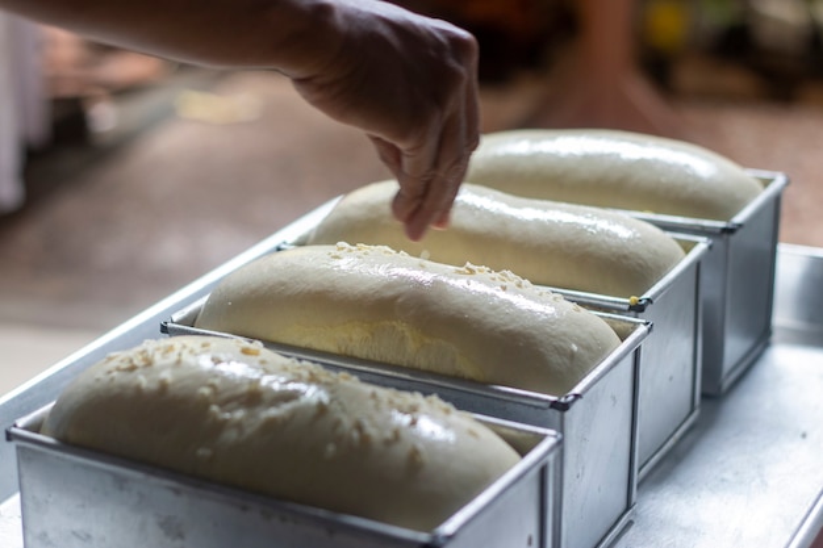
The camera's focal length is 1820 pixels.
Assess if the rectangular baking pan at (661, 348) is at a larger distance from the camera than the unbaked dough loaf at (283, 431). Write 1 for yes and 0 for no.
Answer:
1
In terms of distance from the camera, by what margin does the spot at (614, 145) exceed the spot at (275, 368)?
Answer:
26.4cm
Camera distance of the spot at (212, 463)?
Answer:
77.4cm
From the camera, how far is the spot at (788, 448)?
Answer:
96.3cm
